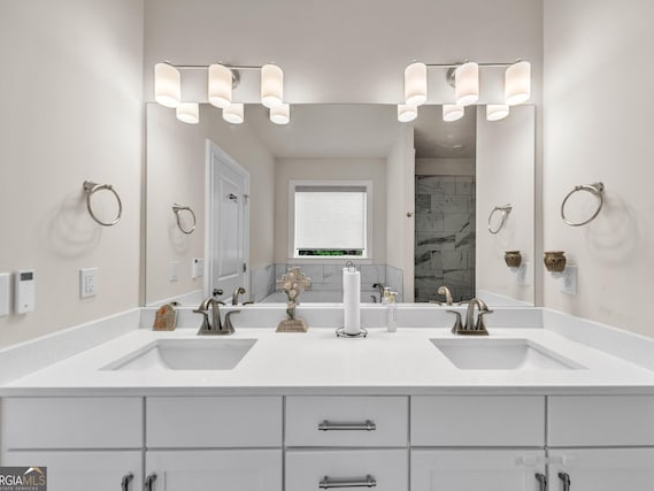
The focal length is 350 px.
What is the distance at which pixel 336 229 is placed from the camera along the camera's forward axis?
175 centimetres

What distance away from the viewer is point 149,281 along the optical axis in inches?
66.1

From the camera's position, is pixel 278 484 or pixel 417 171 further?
pixel 417 171

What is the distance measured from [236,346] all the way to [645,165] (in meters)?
1.60

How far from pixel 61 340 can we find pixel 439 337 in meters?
1.40

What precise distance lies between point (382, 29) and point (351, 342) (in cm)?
145

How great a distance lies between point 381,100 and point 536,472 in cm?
155

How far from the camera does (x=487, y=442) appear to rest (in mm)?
972

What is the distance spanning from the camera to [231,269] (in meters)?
1.73

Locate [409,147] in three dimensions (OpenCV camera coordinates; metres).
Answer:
(0.41, -0.48, 1.69)

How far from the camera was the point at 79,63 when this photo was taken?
4.23ft

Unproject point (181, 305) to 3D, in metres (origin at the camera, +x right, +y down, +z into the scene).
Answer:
(-0.69, 0.28, 1.70)

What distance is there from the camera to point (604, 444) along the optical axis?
3.14ft

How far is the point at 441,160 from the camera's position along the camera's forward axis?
168 cm

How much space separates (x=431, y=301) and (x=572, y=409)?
2.57 ft

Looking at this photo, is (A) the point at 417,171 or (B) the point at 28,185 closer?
(B) the point at 28,185

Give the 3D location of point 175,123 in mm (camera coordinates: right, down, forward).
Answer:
(-721, -582, 1703)

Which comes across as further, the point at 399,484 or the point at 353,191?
the point at 353,191

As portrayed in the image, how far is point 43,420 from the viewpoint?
3.25ft

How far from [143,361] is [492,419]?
4.10 ft

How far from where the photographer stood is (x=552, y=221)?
157cm
